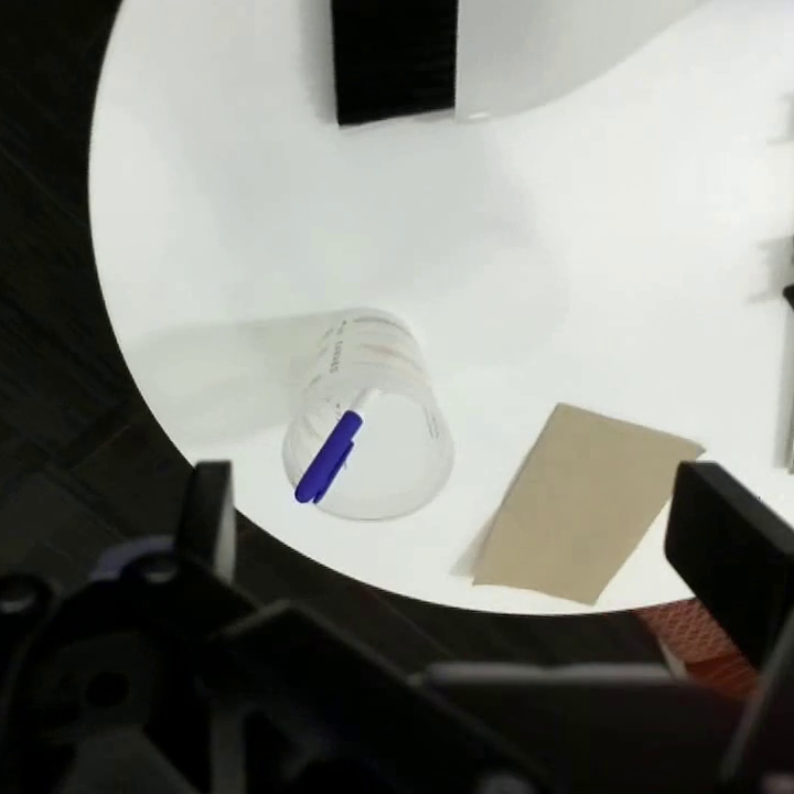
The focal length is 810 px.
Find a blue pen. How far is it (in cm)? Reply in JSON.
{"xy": [331, 457], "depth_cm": 43.4}
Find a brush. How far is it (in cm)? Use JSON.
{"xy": [396, 55], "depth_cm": 41.2}
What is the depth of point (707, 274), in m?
0.479
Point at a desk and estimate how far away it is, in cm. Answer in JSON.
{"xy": [576, 277], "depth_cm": 48.5}
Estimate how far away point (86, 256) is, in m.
1.255
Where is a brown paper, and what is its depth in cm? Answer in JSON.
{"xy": [587, 508], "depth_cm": 57.7}
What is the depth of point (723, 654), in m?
0.951
